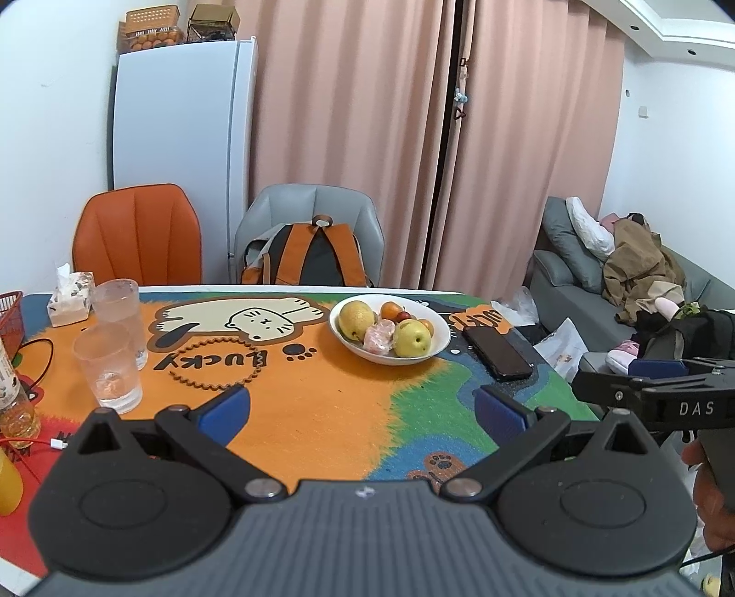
Along the camera's viewing axis, the bench at <322, 413> is 0.43 m out.
In the real scene, the white refrigerator at <179, 133> and the bench at <322, 413> are separated by 1.13 m, point to point.
In this image, the depth of the white refrigerator at <179, 133> is roughly 0.99 m.
Between the grey sofa at <579, 294> and the grey chair at <313, 207>, the one lying at greater depth is the grey sofa.
The image puts the orange chair at <138, 234> at a depth of 1.00 m.
The spot at <362, 160> has a depth from the camera of 1.65 m.
As for the spot at <540, 295> and the spot at <166, 396>, the farther away is the spot at <540, 295>.
The spot at <532, 133> sits 1.73 m from the camera.
